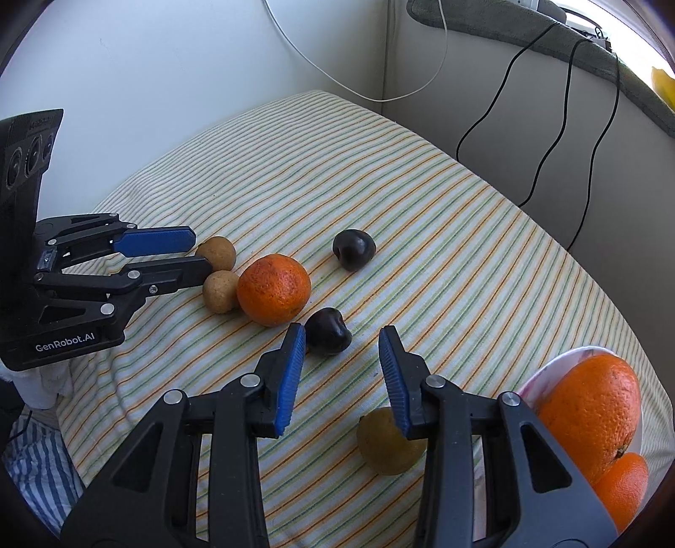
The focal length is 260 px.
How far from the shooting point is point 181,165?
22.3 centimetres

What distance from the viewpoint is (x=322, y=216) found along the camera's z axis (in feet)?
0.584

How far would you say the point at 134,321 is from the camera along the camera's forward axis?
5.26 inches

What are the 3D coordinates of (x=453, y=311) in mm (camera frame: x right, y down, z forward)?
(67, 26, 139)

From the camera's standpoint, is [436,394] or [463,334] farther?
[463,334]

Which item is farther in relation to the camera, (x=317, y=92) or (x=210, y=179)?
(x=317, y=92)

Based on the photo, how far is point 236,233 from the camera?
6.75 inches

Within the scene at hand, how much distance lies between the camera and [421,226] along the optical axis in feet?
0.554

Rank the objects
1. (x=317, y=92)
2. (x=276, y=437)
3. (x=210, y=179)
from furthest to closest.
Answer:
(x=317, y=92) > (x=210, y=179) > (x=276, y=437)

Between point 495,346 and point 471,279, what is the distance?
1.79 inches

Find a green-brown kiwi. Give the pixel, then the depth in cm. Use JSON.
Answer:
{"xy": [390, 443], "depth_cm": 8.5}

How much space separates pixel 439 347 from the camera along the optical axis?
12.8cm

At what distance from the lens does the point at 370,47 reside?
31.0 centimetres

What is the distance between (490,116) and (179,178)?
1.248 feet

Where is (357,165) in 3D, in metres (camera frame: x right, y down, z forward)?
(0.015, -0.083, 0.204)

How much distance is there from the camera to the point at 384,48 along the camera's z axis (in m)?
0.324

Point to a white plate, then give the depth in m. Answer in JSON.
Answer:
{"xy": [544, 371], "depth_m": 0.086}

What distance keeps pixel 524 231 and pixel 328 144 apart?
18.9 centimetres

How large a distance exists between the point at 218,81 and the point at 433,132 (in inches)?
12.71
